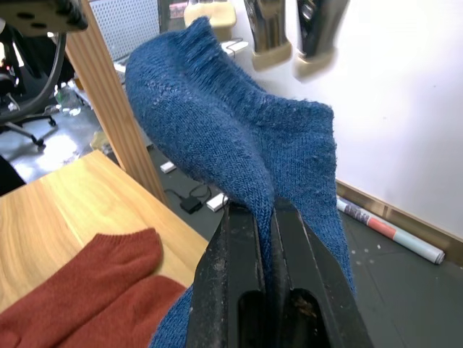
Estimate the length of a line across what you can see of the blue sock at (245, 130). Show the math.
Real size ≈ 11.6 cm
Edges: (168, 32), (348, 259)
Apparent size = √((348 − 168)² + (259 − 32)²) = 290 px
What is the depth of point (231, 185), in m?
0.084
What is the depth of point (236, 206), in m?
0.082
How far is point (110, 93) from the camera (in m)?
0.402
